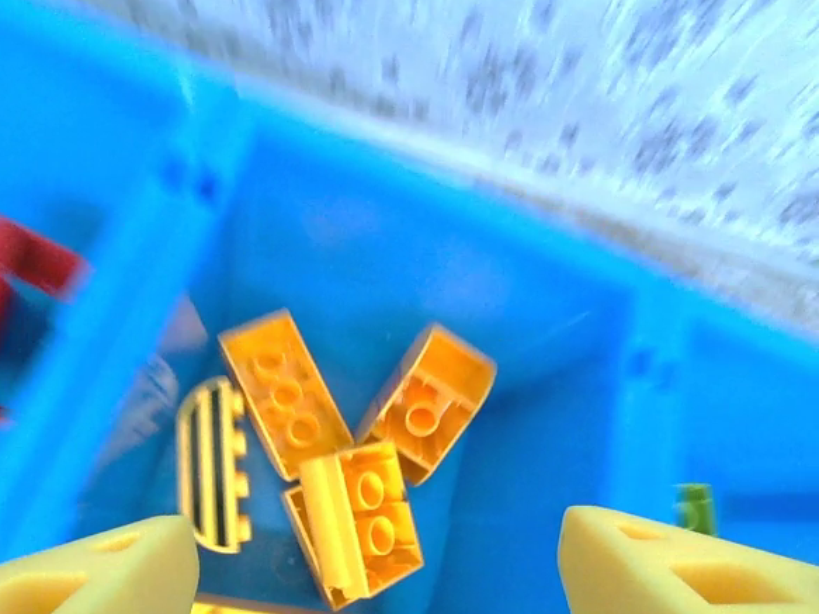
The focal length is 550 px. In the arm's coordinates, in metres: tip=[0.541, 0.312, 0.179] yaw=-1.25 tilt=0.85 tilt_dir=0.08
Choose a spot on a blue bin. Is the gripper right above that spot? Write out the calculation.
Blue bin: at (639, 387)
Where the gripper would land: (284, 546)
Gap right in the image: about 0.096 m
Gap up in the image: about 0.043 m
Image right, in the arm's axes = (cos(yaw), sin(yaw)) = (cos(-1.25), sin(-1.25)) = (0.315, -0.949)
Image up, in the arm's axes = (-sin(yaw), cos(yaw)) = (0.949, 0.315)
Move = gap right * image right + gap up * image up = 0.096 * (0.315, -0.949) + 0.043 * (0.949, 0.315) = (0.071, -0.078) m
Target = tip + move = (0.541, 0.312) + (0.071, -0.078) = (0.612, 0.234) m
Distance to move = sqrt(0.071^2 + (-0.078)^2) = 0.105 m
Lined up (within 0.02 m)? 0.105 >= 0.02, so no
